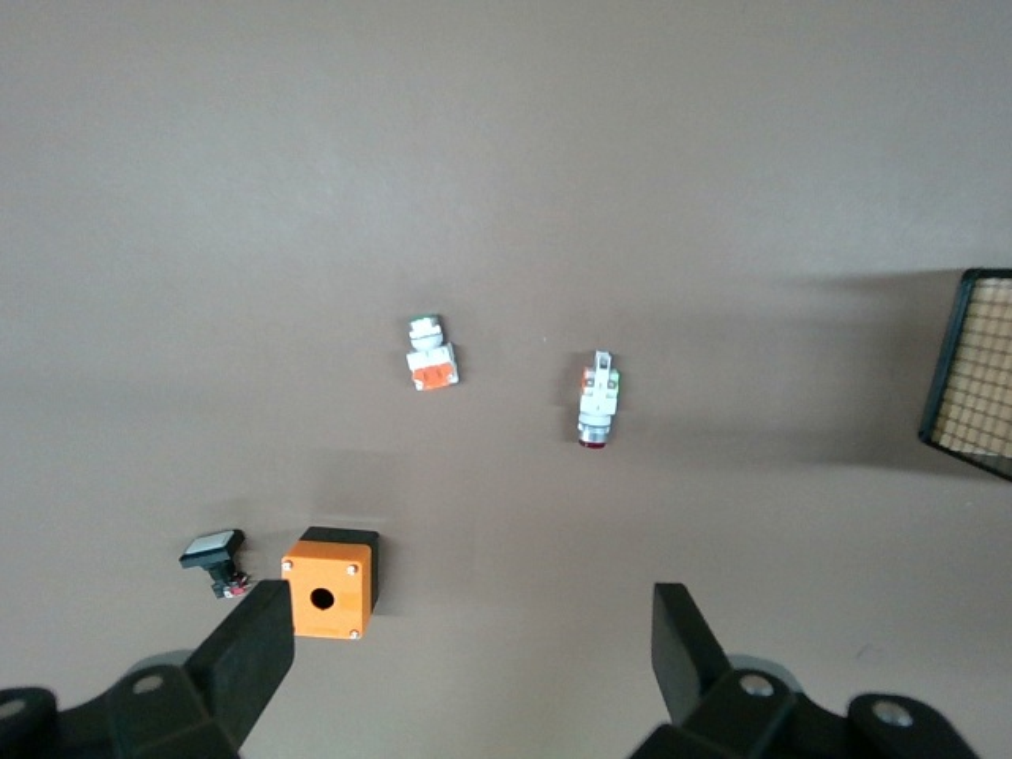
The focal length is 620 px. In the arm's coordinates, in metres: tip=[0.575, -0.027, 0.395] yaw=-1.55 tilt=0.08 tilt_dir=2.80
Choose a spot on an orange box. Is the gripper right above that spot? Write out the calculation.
Orange box: at (332, 568)
Spot straight below the gripper: (512, 383)
Gap right in the image ≈ -0.159 m
Gap up in the image ≈ -0.154 m
Image right, in the arm's axes = (cos(yaw), sin(yaw)) = (cos(-1.55), sin(-1.55)) = (0.021, -1.000)
Image up, in the arm's axes = (-sin(yaw), cos(yaw)) = (1.000, 0.021)
Move = gap right × image right + gap up × image up = -0.159 × (0.021, -1.000) + (-0.154) × (1.000, 0.021) = (-0.157, 0.156) m
Goal = tip + move = (0.575, -0.027) + (-0.157, 0.156) = (0.418, 0.129) m
Distance to move = √((-0.157)² + 0.156²) = 0.221 m
Lined up (within 0.02 m)? 0.221 ≥ 0.02, so no
